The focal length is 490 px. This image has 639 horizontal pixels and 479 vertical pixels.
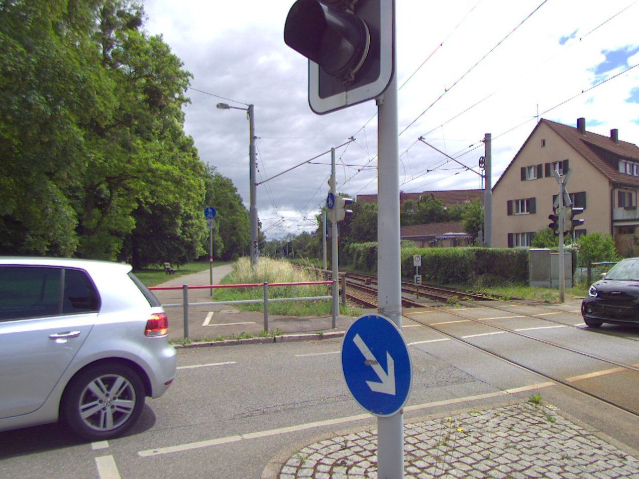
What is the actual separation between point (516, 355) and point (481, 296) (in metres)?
11.7

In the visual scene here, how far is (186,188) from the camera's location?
2689 cm

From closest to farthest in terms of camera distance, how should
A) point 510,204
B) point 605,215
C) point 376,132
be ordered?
point 376,132 < point 605,215 < point 510,204

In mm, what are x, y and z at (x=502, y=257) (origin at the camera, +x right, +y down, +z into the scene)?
(7977, 788, 21749)

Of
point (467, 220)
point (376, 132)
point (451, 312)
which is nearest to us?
point (376, 132)

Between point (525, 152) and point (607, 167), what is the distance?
6.48 metres

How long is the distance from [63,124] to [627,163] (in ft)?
148

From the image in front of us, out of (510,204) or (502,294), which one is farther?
(510,204)

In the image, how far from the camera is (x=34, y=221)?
47.1ft

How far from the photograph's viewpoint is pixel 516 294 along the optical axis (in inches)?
720

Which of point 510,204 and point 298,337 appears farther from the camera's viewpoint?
point 510,204

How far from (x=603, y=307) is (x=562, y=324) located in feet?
3.73

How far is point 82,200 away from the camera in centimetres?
2782

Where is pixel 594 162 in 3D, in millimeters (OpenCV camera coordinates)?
(21336, -5684, 39155)

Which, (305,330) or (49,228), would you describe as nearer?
(305,330)

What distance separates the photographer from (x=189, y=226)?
38.2 m

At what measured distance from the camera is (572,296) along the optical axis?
1717cm

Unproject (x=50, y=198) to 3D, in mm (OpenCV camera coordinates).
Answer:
(-7993, -1165, 14584)

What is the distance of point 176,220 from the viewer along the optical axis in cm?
3630

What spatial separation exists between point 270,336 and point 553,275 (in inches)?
591

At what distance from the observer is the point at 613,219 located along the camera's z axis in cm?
3864

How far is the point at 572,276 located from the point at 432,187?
59.6 m

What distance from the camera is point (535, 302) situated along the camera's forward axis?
1546 cm
